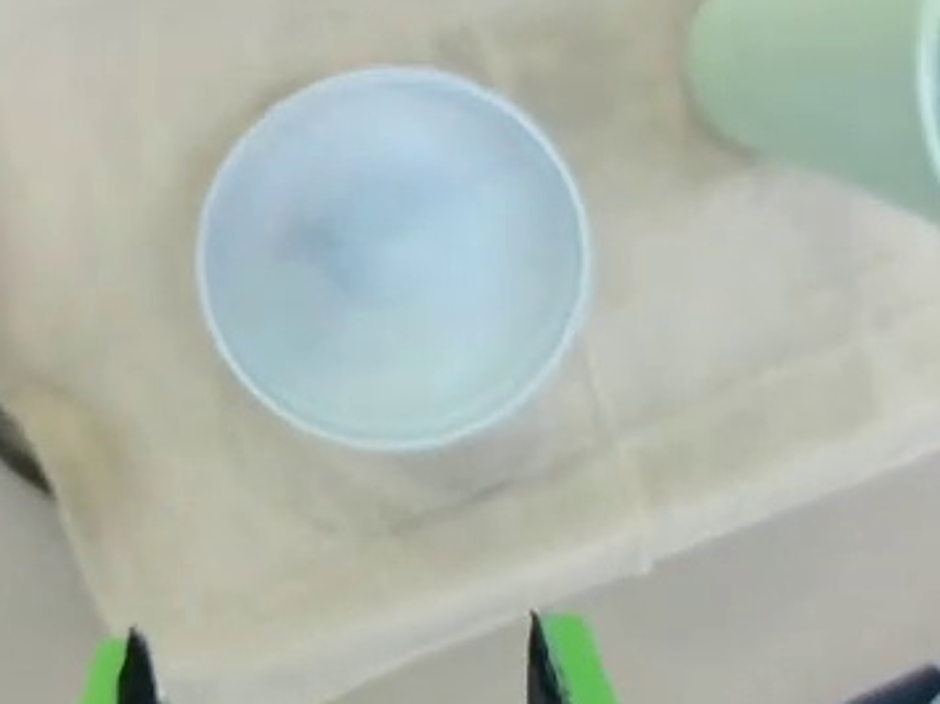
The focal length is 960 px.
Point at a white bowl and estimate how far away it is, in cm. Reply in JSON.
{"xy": [395, 260], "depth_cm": 31.6}
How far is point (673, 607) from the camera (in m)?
0.393
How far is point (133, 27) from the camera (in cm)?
29.3
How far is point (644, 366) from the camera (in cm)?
34.0
